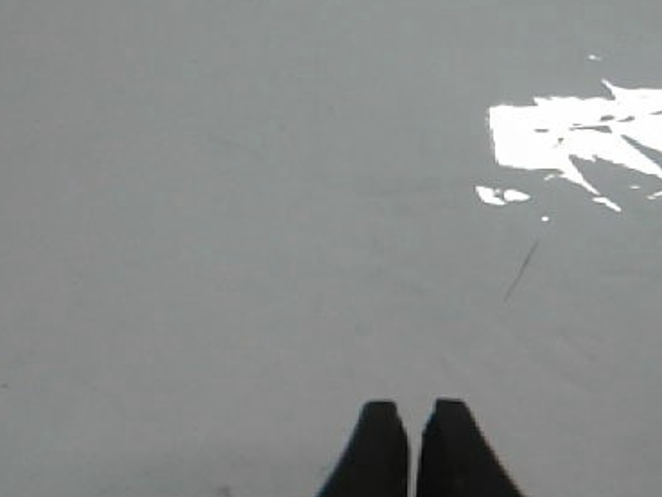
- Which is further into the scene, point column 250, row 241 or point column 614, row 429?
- point column 250, row 241
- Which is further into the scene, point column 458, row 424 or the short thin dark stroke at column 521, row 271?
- the short thin dark stroke at column 521, row 271
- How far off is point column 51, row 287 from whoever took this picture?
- Depth: 9.1 inches.
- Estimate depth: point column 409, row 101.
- I'd say 9.3 inches.
